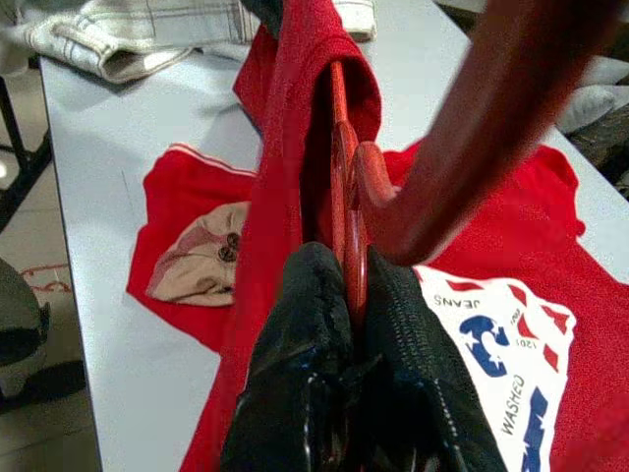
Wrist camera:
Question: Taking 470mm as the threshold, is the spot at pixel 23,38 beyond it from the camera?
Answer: No

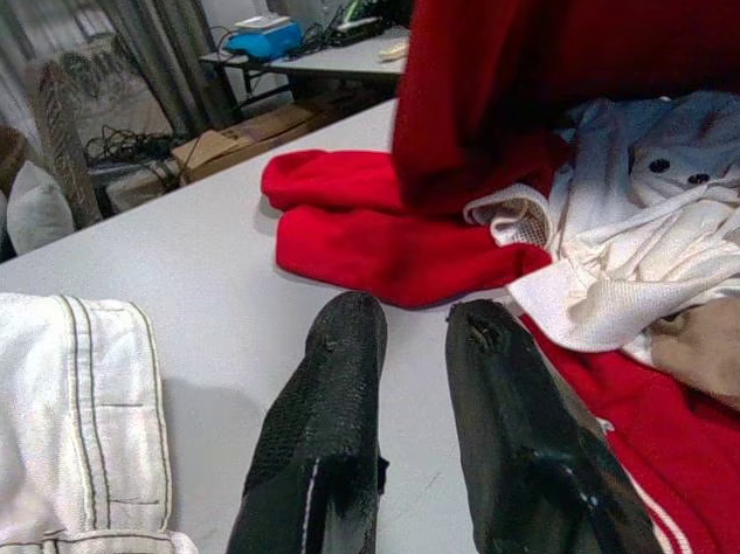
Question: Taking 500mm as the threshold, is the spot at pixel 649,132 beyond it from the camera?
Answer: No

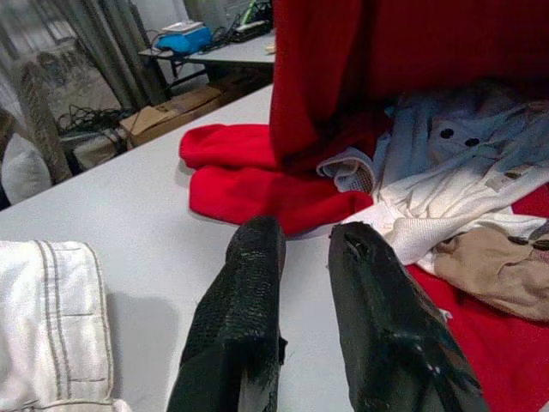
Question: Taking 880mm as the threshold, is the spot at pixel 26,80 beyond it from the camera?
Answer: Yes

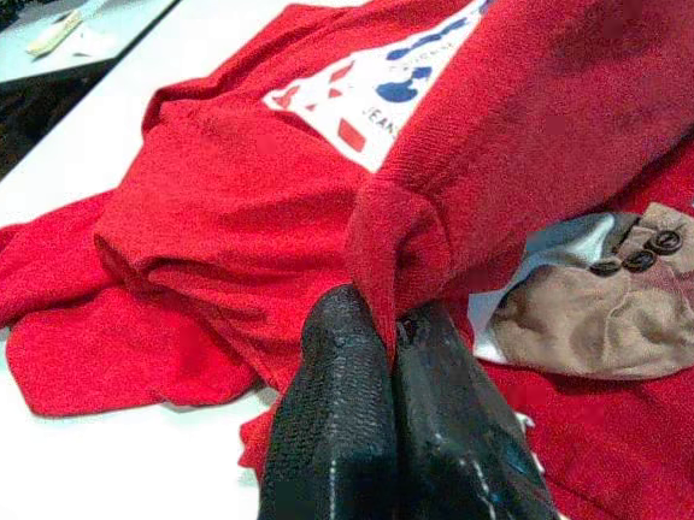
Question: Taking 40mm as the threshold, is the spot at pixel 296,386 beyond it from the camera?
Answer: Yes

